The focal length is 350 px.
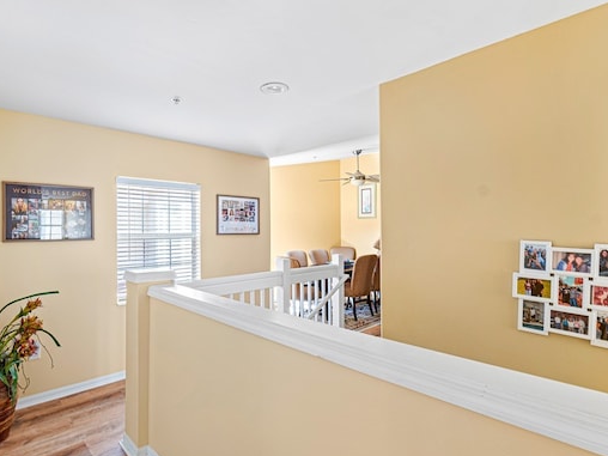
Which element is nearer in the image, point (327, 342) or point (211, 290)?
point (327, 342)

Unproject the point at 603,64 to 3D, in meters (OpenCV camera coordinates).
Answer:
(1.23, -0.67, 1.50)

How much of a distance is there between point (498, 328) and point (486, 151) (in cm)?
91

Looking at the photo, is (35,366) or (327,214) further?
(327,214)

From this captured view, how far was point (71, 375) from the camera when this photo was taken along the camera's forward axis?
9.28 feet

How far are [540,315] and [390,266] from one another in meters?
0.83

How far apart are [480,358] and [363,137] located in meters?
2.31

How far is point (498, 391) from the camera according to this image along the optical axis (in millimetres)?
732

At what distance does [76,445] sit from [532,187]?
3.00 m

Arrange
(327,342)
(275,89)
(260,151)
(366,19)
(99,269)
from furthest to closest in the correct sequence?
(260,151) → (99,269) → (275,89) → (366,19) → (327,342)

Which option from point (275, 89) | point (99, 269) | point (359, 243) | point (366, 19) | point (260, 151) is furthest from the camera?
point (359, 243)

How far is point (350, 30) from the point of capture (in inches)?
64.8

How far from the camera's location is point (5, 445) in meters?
2.11

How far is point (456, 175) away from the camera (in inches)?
77.3

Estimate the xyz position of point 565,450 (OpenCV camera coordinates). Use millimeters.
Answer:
(483, 413, 654)

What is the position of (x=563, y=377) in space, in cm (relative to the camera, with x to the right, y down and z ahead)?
(115, 67, 158)

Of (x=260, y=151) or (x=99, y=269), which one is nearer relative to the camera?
(x=99, y=269)

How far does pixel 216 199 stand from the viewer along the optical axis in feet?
12.8

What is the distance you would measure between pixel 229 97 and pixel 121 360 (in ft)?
8.27

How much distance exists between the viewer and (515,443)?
27.9 inches

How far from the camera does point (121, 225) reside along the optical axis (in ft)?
10.6

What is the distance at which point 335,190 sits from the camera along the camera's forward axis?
769 cm

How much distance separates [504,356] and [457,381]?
3.97 ft
